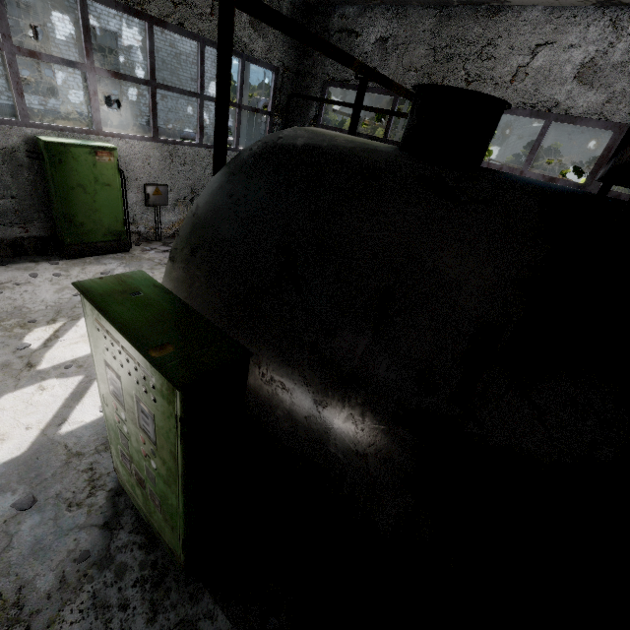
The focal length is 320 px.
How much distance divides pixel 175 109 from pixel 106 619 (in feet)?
120

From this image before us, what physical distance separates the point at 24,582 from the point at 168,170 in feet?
28.8

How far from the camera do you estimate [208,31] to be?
309 inches

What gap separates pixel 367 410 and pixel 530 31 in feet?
31.4

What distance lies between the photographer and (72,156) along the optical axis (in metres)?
6.56

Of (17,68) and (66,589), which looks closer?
(66,589)

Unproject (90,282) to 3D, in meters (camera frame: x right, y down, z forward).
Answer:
(-1.63, -0.24, 2.29)

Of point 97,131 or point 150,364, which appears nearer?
point 150,364

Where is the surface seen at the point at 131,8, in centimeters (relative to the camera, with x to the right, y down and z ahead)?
(-385, -643, 660)

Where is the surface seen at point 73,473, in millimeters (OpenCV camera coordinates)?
(-2658, 1749, 3465)

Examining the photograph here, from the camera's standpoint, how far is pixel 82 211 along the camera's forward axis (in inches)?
281

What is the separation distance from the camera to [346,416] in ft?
6.11

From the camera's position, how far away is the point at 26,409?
13.1 ft

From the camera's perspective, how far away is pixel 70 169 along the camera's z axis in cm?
664

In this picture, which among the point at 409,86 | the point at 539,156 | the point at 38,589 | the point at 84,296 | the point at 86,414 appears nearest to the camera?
the point at 84,296

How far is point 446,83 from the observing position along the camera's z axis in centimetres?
812

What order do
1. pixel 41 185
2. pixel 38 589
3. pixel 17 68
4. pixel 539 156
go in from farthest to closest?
pixel 539 156 → pixel 41 185 → pixel 17 68 → pixel 38 589

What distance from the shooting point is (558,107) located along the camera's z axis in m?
6.99

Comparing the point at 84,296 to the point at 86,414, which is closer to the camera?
the point at 84,296

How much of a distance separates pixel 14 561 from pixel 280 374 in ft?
10.0

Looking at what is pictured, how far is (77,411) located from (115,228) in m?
5.40

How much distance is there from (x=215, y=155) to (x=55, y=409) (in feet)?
12.5

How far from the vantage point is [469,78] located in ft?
25.6
